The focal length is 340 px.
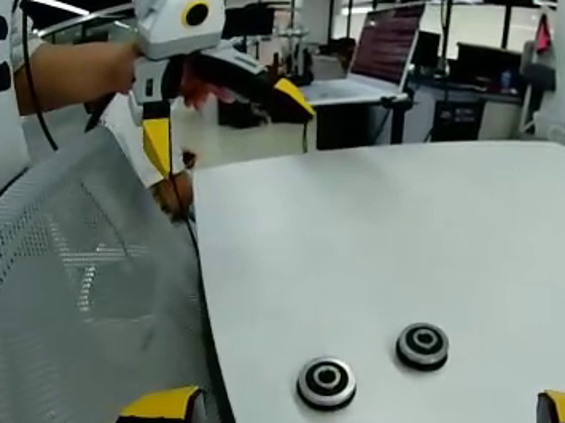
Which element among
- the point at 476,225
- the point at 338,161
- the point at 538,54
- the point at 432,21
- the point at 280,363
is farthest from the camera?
the point at 432,21

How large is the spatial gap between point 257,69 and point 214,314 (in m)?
0.23

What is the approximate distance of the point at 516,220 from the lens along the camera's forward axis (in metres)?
0.43

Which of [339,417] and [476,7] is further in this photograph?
[476,7]

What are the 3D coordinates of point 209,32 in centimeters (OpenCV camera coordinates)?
(-7.7, -16.4, 28.0)

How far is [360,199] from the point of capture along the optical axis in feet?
1.66

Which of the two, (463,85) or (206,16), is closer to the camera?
(206,16)

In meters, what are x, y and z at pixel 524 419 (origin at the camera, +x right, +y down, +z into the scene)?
(0.173, 0.161, 0.171)

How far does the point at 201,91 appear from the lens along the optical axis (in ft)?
1.09

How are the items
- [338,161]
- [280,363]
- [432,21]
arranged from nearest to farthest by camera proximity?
1. [280,363]
2. [338,161]
3. [432,21]

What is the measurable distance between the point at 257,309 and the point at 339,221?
0.621 feet

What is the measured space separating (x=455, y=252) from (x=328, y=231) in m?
0.17

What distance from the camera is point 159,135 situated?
25.7 centimetres

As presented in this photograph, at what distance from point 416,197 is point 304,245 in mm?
220

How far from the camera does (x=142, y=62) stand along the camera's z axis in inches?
10.57

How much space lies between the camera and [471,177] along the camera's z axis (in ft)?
1.93

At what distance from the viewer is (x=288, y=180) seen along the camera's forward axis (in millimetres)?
581

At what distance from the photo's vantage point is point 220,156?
9.367ft

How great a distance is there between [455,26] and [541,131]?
2.24 m

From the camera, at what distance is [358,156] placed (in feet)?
2.25

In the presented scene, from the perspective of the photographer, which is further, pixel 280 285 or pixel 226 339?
pixel 280 285

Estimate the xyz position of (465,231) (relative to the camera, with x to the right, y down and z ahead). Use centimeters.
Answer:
(24.9, 2.6, 41.4)

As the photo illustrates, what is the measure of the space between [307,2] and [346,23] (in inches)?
29.69
